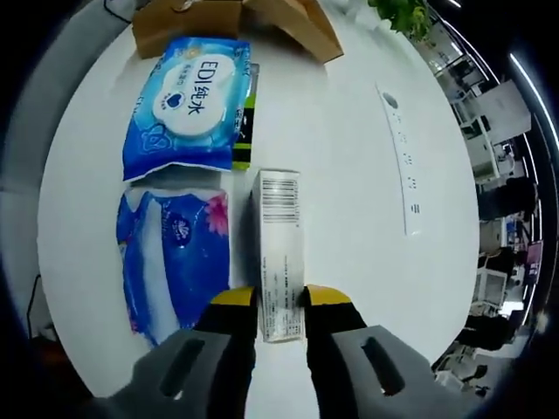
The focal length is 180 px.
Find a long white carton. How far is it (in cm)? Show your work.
Pixel: (278, 253)
Edge pixels: (259, 256), (303, 254)
Apparent span = sqrt((303 - 259)^2 + (256 - 254)^2) = 44 px
Actual span ≈ 2.7 cm
Distance from the camera = focal length * actual span / apparent span = 180 * 2.7 / 44 = 11.0 cm
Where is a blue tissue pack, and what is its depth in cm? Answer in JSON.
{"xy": [175, 261], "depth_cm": 9.5}
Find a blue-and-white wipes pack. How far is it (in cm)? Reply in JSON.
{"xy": [189, 105], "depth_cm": 13.0}
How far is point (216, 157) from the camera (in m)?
0.128
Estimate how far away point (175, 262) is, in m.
0.095
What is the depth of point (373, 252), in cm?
20.2
